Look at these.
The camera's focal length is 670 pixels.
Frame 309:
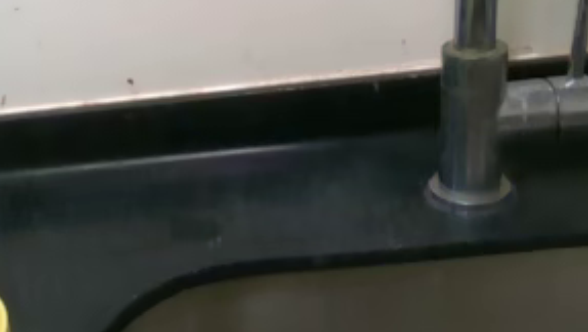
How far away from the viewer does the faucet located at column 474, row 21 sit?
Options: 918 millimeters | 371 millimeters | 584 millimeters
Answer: 371 millimeters
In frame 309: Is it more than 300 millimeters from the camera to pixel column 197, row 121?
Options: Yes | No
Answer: Yes
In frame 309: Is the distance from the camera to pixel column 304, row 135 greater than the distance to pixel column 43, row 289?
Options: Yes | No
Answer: Yes
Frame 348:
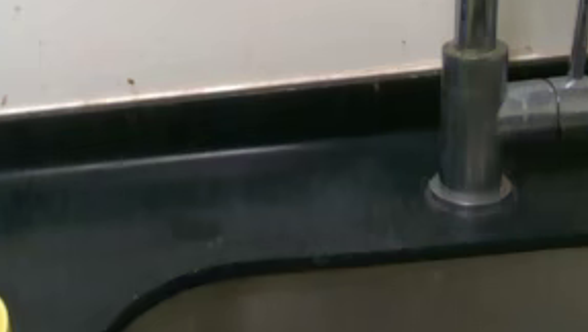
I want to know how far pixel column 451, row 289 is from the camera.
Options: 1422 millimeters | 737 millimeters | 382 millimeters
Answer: 382 millimeters
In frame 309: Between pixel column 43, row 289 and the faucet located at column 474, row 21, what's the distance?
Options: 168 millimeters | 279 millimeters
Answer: 279 millimeters
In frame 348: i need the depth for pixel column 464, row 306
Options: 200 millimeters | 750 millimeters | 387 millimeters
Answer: 387 millimeters
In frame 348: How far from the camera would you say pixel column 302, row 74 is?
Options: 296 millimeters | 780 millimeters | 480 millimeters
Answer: 480 millimeters
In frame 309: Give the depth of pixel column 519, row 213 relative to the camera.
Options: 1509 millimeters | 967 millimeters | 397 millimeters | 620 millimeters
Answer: 397 millimeters
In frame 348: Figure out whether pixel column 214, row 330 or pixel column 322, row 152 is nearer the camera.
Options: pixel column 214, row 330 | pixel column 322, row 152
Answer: pixel column 214, row 330
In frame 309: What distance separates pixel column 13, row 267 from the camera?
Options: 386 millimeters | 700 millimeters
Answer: 386 millimeters
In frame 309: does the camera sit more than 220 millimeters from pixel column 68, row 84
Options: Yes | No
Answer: Yes
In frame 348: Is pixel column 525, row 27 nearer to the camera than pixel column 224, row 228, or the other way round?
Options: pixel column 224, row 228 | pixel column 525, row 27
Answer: pixel column 224, row 228
